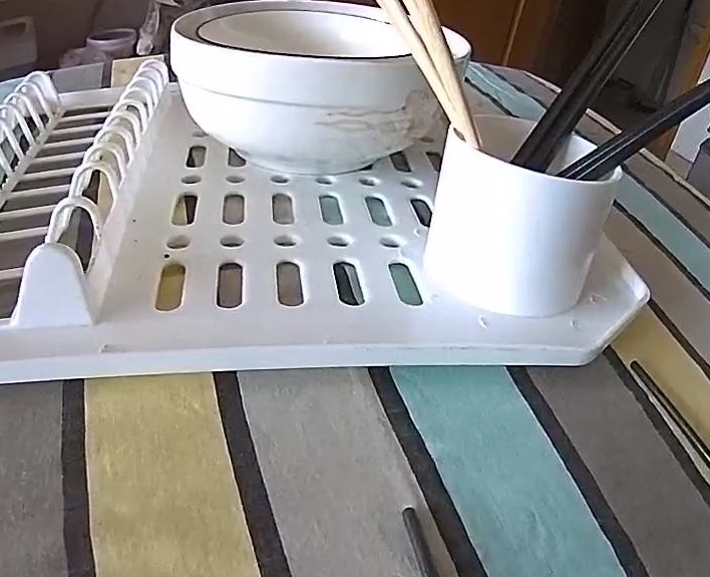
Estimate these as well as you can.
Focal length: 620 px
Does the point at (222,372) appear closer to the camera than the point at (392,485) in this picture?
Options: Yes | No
No
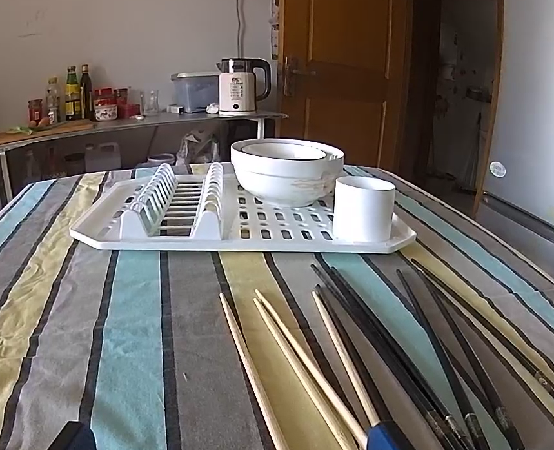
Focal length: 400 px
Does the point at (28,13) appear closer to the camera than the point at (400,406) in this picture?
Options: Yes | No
No
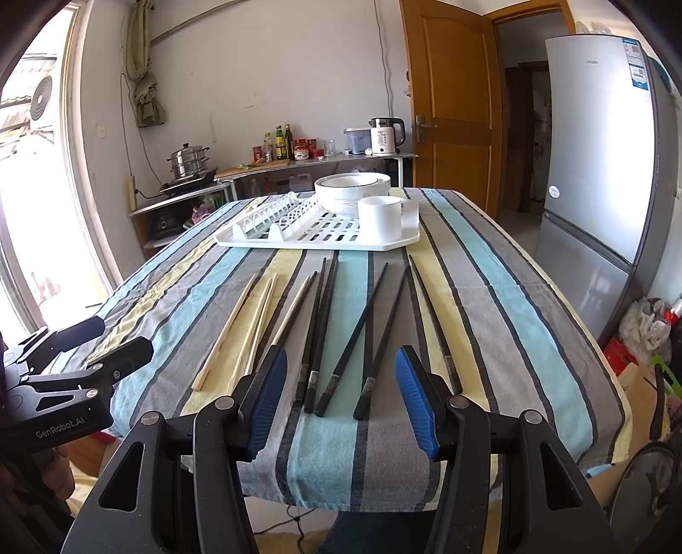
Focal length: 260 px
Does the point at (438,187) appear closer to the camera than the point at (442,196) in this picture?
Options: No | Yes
No
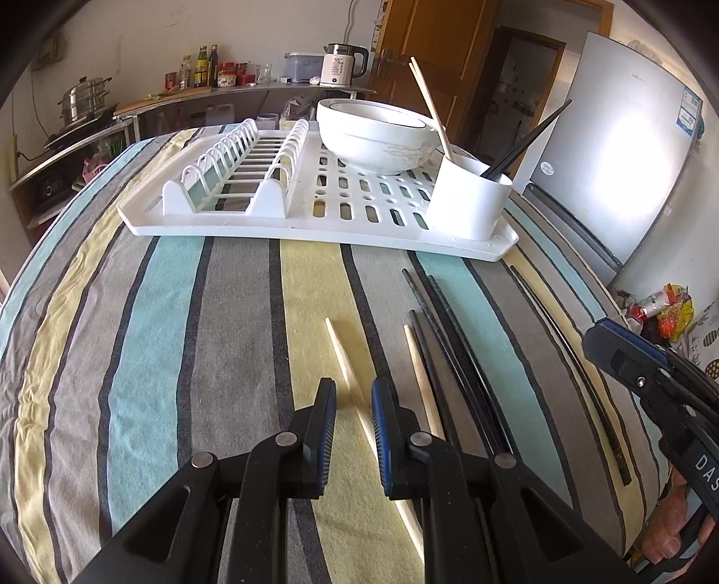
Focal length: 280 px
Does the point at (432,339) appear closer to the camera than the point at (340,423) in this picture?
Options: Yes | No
No
